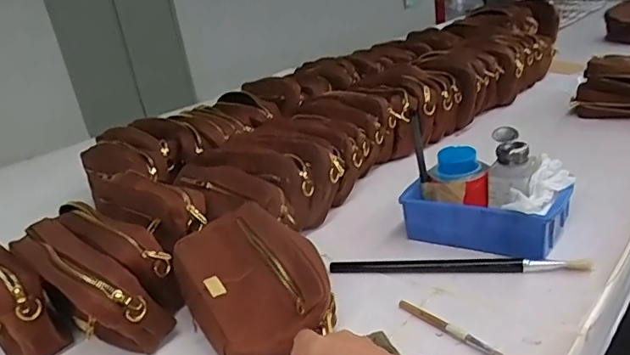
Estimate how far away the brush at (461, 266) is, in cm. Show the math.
Edge pixels: (328, 266), (593, 264)
Real size parallel to the image plane ≈ 30.8 cm
Size in pixels = √((593 - 328)² + (266 - 264)²) = 265 px
Focal length ≈ 530 px
Depth = focal length × real size / size in pixels = 530 × 30.8 / 265 = 61.6 cm
